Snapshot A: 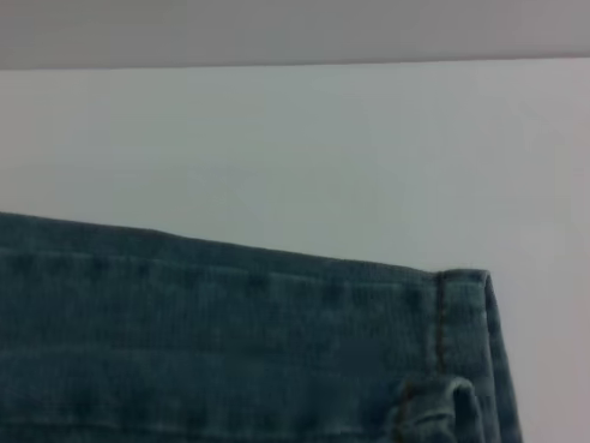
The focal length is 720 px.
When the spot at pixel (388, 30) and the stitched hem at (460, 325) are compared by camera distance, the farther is the spot at pixel (388, 30).
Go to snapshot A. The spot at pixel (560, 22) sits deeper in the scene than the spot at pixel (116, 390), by 11 cm.
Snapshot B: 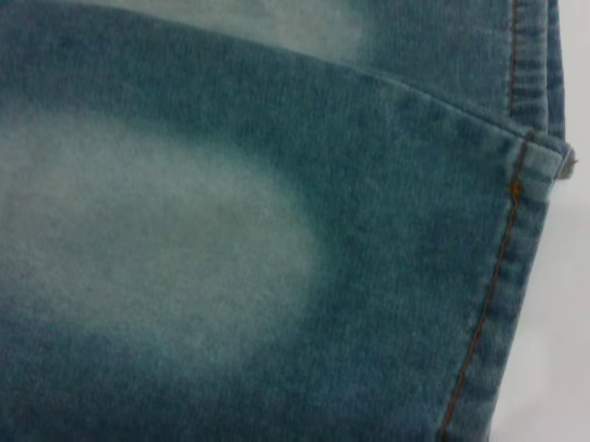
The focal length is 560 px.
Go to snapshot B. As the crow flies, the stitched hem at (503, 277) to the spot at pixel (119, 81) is 19 cm.
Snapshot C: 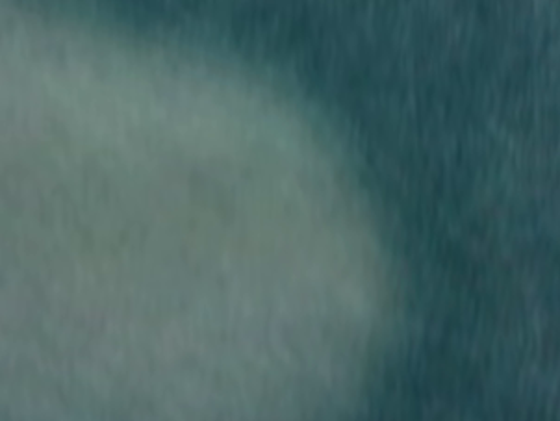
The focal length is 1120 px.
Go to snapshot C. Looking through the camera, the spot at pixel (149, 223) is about 25 cm away.
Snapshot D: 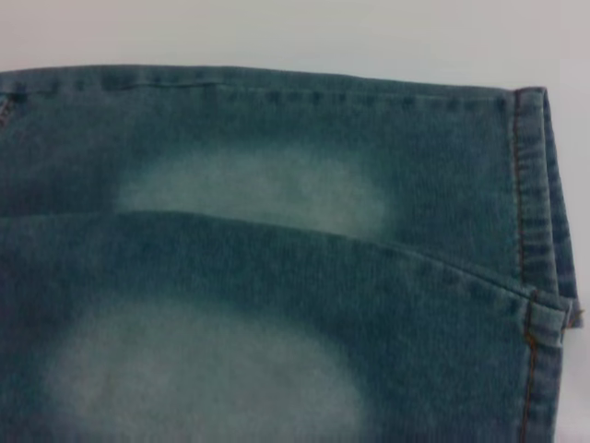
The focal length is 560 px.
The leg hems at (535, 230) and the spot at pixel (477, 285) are 6 cm apart.
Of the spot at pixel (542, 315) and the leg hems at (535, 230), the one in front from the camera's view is the spot at pixel (542, 315).
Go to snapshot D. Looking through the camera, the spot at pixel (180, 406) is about 29 cm away.
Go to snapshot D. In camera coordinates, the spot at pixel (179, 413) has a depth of 28 cm.
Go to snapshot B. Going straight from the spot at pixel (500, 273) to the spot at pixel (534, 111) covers 8 cm.
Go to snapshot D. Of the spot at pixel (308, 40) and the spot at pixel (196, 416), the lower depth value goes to the spot at pixel (196, 416).
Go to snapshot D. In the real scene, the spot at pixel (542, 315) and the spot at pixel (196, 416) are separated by 17 cm, point to point.
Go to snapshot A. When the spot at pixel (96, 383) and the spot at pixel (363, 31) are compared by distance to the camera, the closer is the spot at pixel (96, 383).
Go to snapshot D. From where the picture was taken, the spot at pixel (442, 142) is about 35 cm away.
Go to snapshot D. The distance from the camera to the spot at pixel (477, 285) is 27 cm.
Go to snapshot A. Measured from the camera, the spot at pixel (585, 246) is 28 cm away.
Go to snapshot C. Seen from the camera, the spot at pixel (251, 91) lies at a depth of 25 cm.
